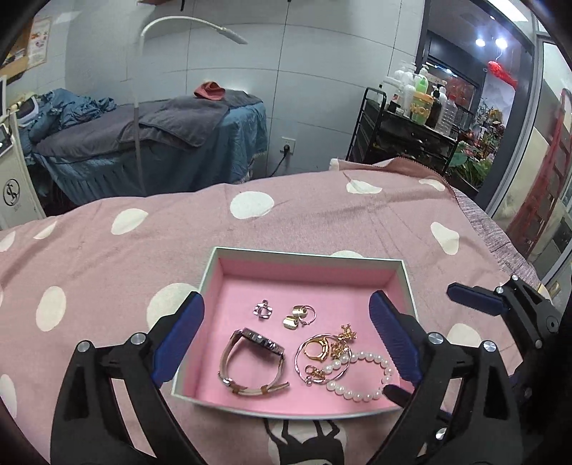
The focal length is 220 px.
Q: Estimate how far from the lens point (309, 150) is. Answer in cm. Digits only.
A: 128.7
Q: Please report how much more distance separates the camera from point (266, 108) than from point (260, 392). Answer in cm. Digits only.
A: 100.6
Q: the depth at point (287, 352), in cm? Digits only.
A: 18.8
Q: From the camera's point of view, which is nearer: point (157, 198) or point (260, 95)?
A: point (157, 198)
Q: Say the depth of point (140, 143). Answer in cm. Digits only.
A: 57.8
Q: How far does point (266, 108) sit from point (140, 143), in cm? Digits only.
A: 80.7
